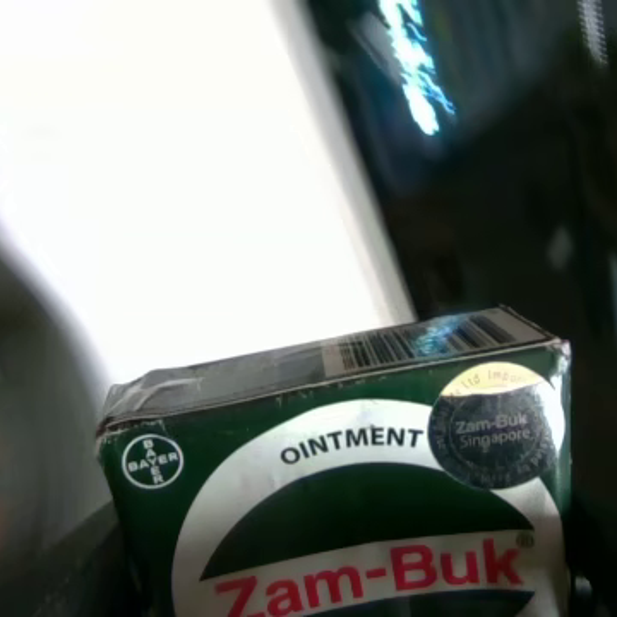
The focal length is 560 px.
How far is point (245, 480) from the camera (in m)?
0.066
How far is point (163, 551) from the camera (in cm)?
6.7
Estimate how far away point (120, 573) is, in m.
0.071
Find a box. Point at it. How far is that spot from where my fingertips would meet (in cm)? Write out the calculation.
Where the fingertips would meet: at (342, 507), depth ≈ 9.5 cm
Box: at (336, 470), depth ≈ 6.6 cm
Ahead = object depth - fingertip depth = 6.6 - 9.5 = -2.9 cm
Right of the fingertips ≈ 0.0 cm
Down from the fingertips ≈ -1.5 cm
Distance = √(ahead² + right² + down²) = √((-2.9)² + 0.0² + (-1.5)²) = 3.3 cm
